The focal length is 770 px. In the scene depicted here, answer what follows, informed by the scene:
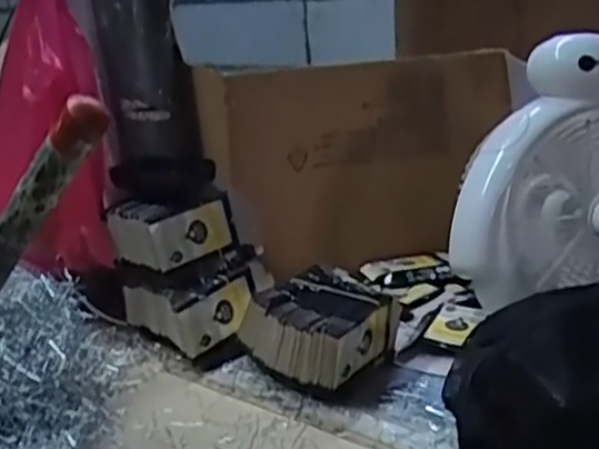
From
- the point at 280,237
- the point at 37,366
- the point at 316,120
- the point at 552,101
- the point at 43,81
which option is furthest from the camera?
the point at 280,237

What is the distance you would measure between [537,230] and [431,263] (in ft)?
0.562

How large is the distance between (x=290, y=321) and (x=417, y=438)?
0.137m

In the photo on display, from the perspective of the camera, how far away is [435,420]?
0.610 m

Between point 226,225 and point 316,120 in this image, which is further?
point 316,120

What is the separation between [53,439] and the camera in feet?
1.841

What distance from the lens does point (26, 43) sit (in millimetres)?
745

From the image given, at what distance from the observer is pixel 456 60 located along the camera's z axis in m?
0.802

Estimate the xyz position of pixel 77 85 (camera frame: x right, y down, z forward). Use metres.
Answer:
(-0.217, -0.136, 0.746)

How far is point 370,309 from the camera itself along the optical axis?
65.8 centimetres

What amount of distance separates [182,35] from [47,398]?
1992 mm

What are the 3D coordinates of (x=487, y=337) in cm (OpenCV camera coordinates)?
(14.1, 8.5, 58.2)

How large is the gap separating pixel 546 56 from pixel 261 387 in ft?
1.198

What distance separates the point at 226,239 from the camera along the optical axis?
2.450 ft

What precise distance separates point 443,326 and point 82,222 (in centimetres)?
36.3

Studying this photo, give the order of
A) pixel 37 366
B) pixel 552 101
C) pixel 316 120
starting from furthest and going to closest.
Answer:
pixel 316 120 → pixel 552 101 → pixel 37 366

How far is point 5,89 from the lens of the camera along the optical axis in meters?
0.780

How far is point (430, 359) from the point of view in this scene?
0.709 meters

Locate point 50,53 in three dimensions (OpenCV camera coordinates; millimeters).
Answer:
(-240, -164, 737)

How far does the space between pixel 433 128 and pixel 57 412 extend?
21.80 inches

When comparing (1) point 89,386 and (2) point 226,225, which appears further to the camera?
(2) point 226,225

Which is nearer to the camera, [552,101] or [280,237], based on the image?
[552,101]

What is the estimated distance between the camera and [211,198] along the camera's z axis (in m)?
0.737
